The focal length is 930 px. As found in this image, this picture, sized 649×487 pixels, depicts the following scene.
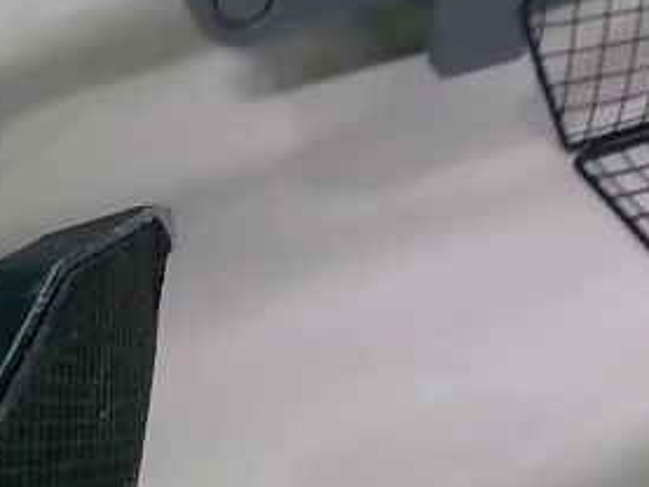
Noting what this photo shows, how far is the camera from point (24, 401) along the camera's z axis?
0.07m

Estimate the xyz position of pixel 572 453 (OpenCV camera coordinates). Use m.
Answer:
(0.066, 0.055, 0.243)

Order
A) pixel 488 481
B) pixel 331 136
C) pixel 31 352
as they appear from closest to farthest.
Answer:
pixel 31 352 → pixel 488 481 → pixel 331 136

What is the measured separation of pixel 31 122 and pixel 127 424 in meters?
0.33

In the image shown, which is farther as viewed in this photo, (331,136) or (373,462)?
(331,136)

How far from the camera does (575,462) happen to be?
241 millimetres

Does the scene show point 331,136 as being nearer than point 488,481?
No

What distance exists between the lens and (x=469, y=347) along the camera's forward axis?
0.900ft

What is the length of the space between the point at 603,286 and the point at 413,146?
0.10 meters

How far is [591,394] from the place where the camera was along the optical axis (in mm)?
256

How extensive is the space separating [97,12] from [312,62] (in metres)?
0.13

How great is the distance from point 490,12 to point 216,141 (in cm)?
12.4

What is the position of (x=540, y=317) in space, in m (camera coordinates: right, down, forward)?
(0.066, 0.022, 0.281)

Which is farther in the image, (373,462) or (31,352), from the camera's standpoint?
(373,462)

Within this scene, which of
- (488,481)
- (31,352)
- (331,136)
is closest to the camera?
(31,352)

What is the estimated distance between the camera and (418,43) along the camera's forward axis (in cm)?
40.6

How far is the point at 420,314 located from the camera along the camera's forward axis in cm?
28.6

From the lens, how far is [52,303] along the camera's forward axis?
0.242 feet

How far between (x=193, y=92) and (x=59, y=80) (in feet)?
0.21

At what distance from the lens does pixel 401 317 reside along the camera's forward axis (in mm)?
286

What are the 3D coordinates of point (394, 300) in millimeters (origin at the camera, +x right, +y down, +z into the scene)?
(23, 18, 292)

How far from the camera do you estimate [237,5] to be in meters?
0.33

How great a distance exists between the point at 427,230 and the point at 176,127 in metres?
0.12
